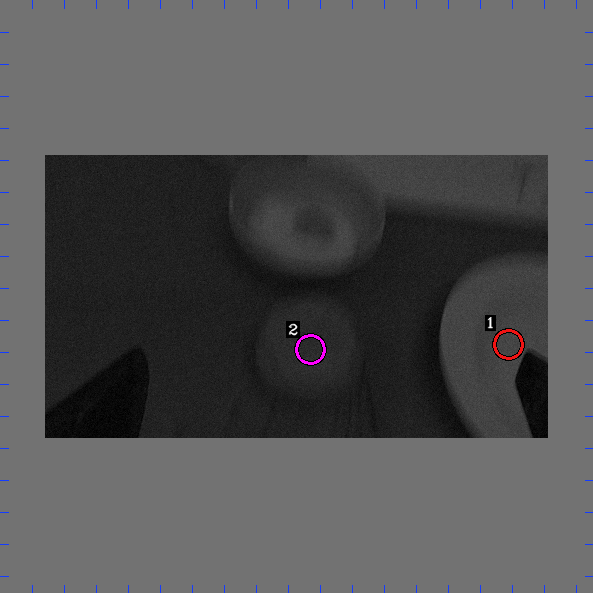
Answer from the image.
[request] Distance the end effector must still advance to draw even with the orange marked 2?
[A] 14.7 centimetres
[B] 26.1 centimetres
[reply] A
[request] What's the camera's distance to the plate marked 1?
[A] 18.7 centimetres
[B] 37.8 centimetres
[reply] B
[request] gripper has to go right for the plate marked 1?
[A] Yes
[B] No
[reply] A
